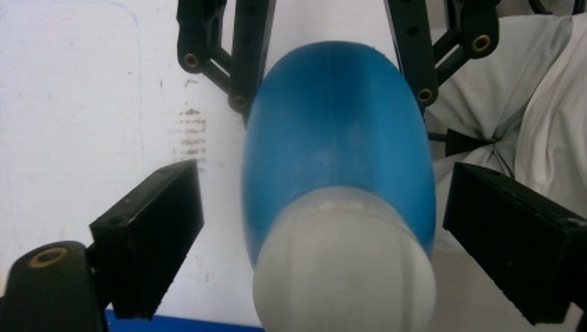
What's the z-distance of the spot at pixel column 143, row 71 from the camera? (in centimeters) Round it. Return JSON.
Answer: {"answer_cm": 34}
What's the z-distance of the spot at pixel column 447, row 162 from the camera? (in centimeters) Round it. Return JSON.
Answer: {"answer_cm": 50}
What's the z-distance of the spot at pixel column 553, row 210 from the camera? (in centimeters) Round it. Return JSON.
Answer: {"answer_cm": 8}
